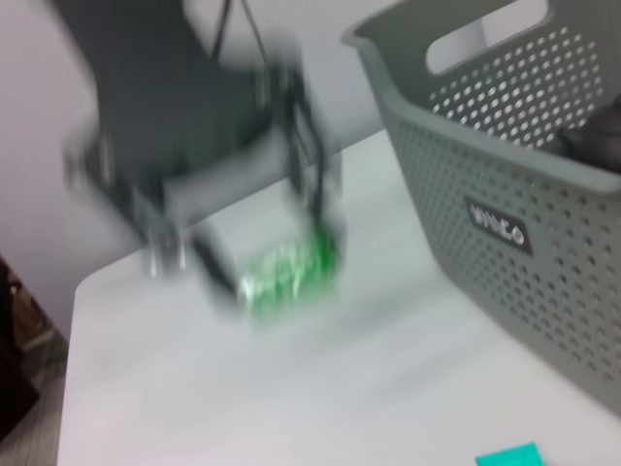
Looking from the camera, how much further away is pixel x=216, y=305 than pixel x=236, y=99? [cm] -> about 24.5 cm
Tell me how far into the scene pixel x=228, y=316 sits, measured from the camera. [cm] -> about 52.4 cm
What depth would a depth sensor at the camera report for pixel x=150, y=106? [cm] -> about 29.7 cm
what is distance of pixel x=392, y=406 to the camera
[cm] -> about 36.8 cm
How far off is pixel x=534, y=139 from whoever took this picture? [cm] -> about 49.2 cm
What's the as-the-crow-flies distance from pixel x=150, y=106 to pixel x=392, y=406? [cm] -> about 22.7 cm
